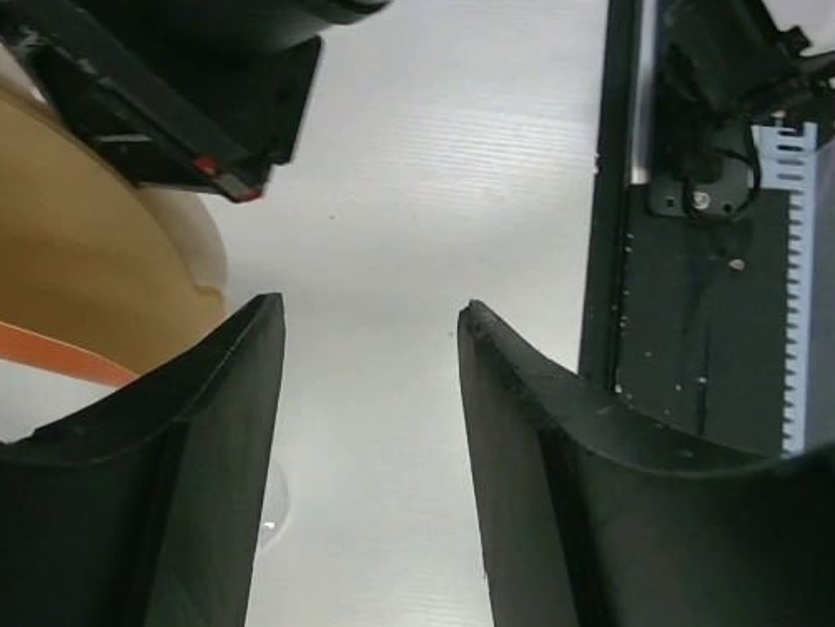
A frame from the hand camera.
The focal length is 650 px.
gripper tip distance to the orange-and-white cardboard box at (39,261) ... 131 millimeters.
